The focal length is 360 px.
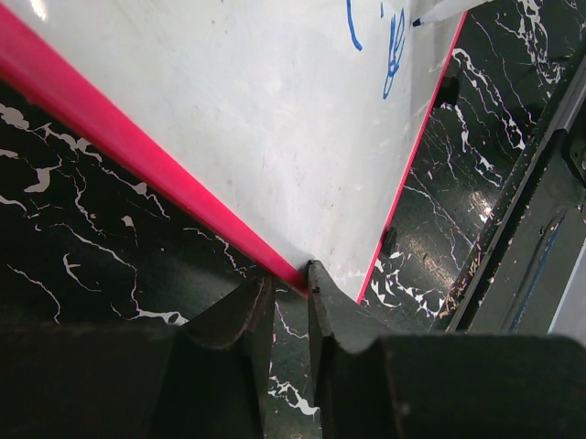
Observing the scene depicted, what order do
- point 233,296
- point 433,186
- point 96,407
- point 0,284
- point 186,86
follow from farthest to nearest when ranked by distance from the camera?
1. point 433,186
2. point 0,284
3. point 233,296
4. point 186,86
5. point 96,407

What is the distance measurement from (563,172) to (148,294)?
0.48 meters

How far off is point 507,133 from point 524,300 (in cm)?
18.3

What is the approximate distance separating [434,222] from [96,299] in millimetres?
276

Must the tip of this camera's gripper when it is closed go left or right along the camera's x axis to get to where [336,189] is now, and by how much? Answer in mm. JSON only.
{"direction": "right", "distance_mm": 20}

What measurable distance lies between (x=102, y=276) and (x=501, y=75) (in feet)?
1.36

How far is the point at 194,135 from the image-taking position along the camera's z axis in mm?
72

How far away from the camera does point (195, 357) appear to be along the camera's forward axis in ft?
0.14

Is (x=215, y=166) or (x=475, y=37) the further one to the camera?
(x=475, y=37)

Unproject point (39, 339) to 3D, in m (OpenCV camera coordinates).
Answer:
(-0.024, 0.011, 0.033)

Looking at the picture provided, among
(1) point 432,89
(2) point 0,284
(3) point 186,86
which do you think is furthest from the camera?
(1) point 432,89

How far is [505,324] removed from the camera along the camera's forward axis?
37.4 cm

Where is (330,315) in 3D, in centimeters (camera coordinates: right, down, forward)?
(0.9, 2.3, 8.9)

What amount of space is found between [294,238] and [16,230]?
15.6cm

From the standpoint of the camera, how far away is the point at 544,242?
0.41m

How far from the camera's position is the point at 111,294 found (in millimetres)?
205

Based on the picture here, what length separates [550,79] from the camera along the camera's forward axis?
1.377 feet

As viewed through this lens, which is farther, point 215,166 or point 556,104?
point 556,104

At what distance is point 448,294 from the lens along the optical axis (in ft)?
1.10

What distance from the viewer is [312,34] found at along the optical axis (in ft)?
0.34

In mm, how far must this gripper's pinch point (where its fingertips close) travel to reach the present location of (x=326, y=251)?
23

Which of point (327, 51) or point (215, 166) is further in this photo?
point (327, 51)

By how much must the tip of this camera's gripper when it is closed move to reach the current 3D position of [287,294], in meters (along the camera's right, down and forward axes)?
(-0.003, 0.033, 0.110)

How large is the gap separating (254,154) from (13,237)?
166 mm

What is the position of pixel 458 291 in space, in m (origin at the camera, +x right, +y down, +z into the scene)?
(0.163, 0.068, 0.354)

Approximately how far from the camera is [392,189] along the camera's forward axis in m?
0.25

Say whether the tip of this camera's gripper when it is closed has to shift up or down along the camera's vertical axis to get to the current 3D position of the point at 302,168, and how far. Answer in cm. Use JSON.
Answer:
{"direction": "up", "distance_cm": 3.8}
